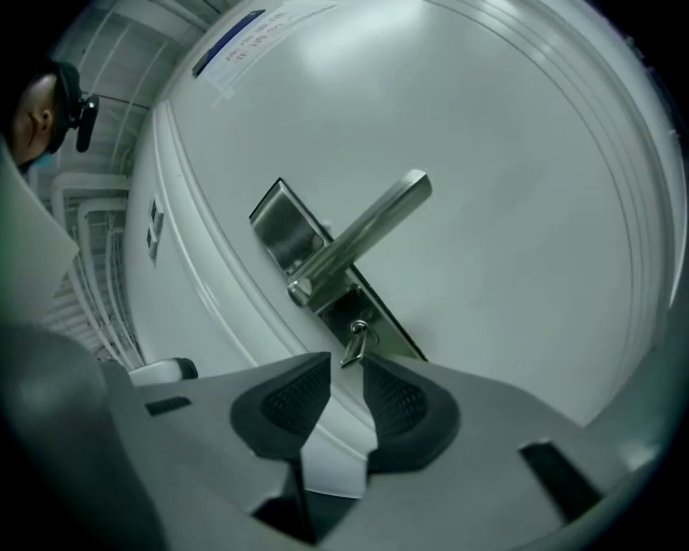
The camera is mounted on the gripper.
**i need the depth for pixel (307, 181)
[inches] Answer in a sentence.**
The distance from the camera to pixel (307, 181) is 7 inches.

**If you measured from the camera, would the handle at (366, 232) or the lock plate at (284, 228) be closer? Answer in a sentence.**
Depth-wise, of the handle at (366, 232) and the lock plate at (284, 228), the nearer is the handle.

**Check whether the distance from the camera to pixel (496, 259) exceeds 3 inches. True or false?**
True

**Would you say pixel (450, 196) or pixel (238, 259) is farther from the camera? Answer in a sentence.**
Out of pixel (450, 196) and pixel (238, 259), the one further from the camera is pixel (238, 259).

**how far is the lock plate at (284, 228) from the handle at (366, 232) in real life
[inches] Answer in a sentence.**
The segment joining the handle at (366, 232) and the lock plate at (284, 228) has a length of 4 inches.

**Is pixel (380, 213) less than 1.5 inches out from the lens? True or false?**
False

